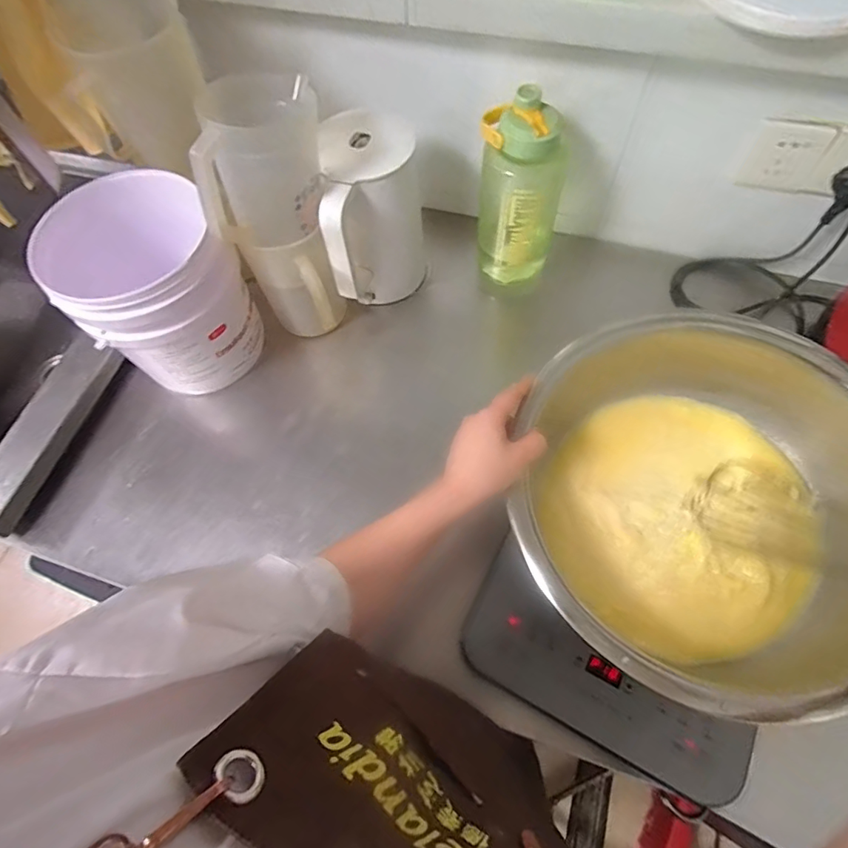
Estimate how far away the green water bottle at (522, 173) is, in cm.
70.8
